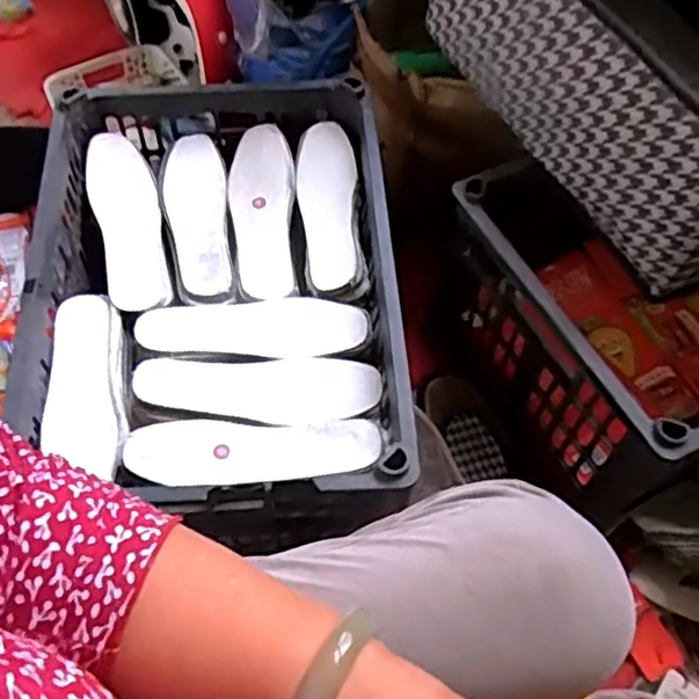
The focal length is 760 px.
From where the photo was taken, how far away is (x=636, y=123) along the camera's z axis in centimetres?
64.6

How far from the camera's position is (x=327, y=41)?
37.88 inches

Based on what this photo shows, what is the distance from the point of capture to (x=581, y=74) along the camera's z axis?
2.216 ft

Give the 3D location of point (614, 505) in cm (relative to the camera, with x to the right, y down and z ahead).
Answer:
(27.2, 16.3, 79.1)

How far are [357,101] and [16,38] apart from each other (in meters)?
0.851

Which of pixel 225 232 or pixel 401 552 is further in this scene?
pixel 225 232

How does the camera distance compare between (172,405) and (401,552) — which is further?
(172,405)

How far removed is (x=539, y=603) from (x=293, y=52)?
844 millimetres

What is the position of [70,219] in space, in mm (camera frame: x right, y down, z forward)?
(-306, -141, 815)

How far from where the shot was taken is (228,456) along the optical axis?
652 millimetres

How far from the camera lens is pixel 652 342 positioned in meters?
0.919

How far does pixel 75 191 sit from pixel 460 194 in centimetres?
42.1

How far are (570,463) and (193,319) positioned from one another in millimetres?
426

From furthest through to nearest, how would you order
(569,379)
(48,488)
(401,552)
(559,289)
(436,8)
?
(559,289) → (436,8) → (569,379) → (401,552) → (48,488)

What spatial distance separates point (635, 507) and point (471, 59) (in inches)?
19.96

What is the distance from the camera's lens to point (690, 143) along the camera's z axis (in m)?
0.608

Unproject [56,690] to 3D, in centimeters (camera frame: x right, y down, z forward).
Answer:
(-9.8, 11.3, 23.9)

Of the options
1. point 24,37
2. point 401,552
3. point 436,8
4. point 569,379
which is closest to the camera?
point 401,552

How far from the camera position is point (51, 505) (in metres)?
0.315

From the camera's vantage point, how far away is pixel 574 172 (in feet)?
2.411

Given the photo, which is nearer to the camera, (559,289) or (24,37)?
(559,289)

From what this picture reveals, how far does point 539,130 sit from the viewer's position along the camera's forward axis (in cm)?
76.4

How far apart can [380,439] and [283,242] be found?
10.44 inches
